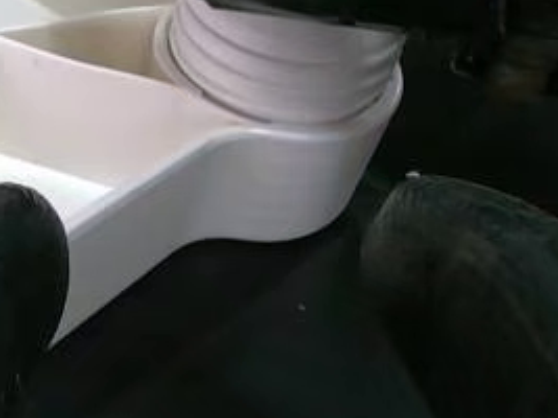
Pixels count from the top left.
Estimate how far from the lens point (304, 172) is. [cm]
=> Approx. 16.6 cm
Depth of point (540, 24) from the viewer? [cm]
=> Approx. 13.5 cm
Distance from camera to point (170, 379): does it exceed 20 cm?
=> No
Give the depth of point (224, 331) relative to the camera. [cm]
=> Approx. 16.4 cm
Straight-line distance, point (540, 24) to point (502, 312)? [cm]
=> Approx. 7.3 cm
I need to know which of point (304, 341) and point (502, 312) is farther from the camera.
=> Point (304, 341)
